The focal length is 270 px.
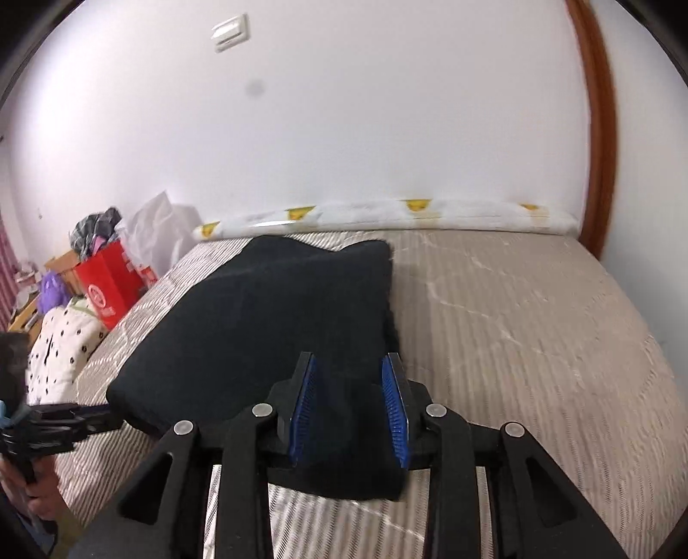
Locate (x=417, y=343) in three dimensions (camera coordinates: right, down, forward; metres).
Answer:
(0.070, 0.054, 0.280)

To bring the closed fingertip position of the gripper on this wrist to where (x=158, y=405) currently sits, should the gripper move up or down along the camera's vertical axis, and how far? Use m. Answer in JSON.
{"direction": "down", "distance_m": 0.048}

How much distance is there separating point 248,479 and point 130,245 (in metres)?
0.717

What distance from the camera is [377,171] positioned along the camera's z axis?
0.509m

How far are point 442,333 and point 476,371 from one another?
6.2cm

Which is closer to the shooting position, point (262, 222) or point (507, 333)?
point (507, 333)

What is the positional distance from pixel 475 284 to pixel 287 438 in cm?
33.9

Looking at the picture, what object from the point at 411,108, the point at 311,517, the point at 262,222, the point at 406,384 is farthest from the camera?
the point at 262,222

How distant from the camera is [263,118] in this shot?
1.513 feet

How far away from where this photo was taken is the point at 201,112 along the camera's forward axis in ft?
1.460

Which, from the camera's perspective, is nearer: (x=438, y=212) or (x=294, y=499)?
(x=294, y=499)

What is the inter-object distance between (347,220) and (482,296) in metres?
0.313

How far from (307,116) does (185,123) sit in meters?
0.330

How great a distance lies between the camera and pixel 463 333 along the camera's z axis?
28.0 centimetres

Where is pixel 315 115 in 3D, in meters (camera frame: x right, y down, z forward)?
(-0.077, -0.370, 0.454)

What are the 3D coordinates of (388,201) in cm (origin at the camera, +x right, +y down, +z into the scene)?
(7.5, -19.4, 52.7)

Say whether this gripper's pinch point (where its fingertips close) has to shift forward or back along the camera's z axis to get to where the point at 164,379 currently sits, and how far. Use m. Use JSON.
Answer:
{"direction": "forward", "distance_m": 0.036}

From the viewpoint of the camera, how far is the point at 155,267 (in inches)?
21.57

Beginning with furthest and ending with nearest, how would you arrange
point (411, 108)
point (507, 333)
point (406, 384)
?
point (411, 108) > point (507, 333) > point (406, 384)

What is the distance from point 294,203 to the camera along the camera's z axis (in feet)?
1.861

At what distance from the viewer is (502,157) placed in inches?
17.30

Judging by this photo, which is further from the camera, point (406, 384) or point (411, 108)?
point (411, 108)

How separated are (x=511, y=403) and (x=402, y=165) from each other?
0.473m

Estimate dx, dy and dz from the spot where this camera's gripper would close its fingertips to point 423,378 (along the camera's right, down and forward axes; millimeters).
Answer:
(67, 46, 114)

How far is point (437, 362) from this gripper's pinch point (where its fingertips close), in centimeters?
15.7

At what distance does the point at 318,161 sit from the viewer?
511mm

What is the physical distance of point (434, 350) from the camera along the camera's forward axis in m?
0.268
